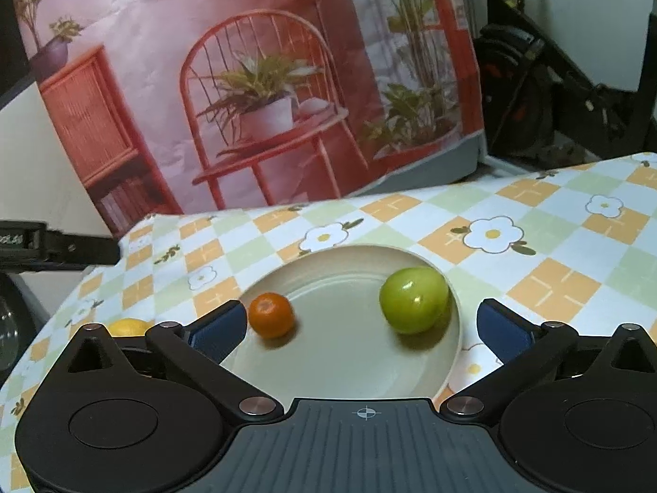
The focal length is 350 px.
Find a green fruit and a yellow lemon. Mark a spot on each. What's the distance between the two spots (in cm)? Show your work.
Green fruit: at (414, 297), depth ≈ 22.2 cm
Yellow lemon: at (127, 327), depth ≈ 25.2 cm
Difference in the image plane ≈ 24.6 cm
Depth difference = 25.2 − 22.2 = 3.0 cm
Straight-line distance = √(difference in the image plane² + depth difference²) = √(24.6² + 3.0²) = 24.8 cm
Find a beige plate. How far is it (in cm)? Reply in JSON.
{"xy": [343, 351], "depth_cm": 24.6}
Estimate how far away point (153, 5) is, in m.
0.614
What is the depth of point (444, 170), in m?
1.203
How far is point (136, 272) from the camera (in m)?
0.445
